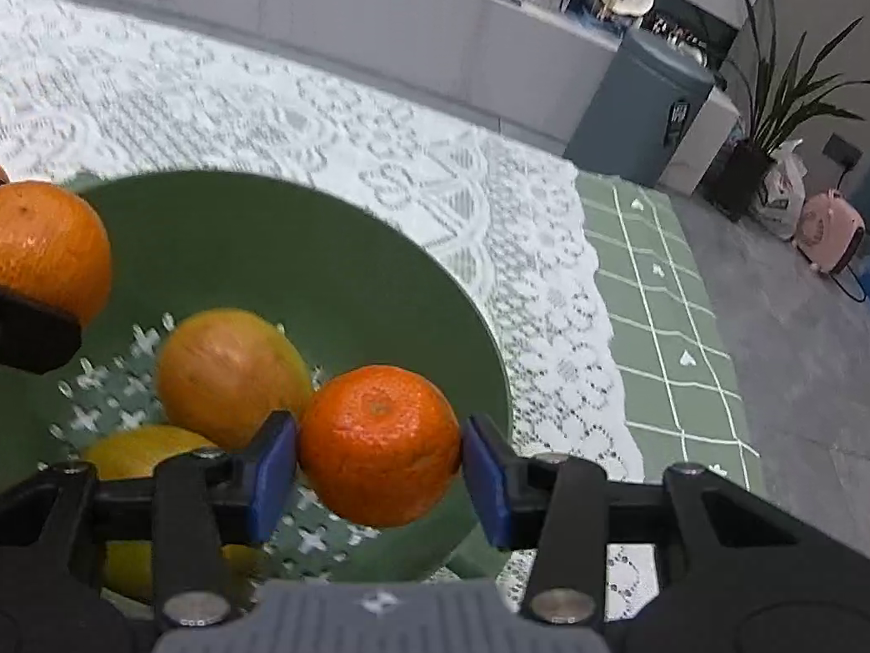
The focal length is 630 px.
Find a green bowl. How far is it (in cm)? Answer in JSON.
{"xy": [356, 295], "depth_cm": 28.4}
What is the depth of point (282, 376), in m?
0.231
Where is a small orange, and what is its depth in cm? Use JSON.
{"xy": [379, 439], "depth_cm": 13.6}
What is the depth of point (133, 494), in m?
0.087
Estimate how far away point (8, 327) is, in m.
0.121
